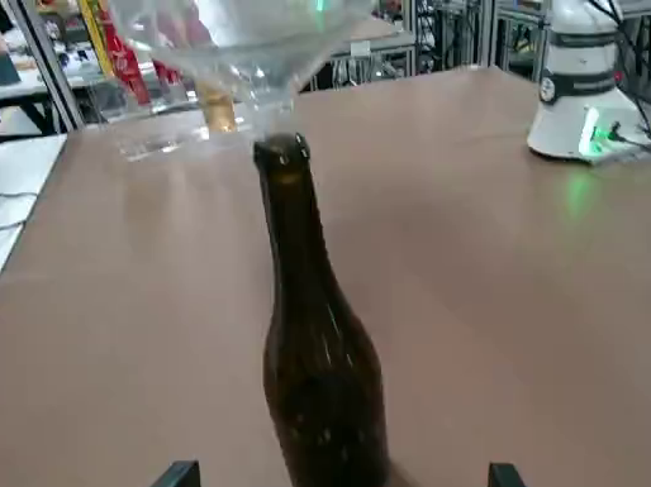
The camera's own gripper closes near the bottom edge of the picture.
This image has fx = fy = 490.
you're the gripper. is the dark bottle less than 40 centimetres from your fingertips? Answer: yes
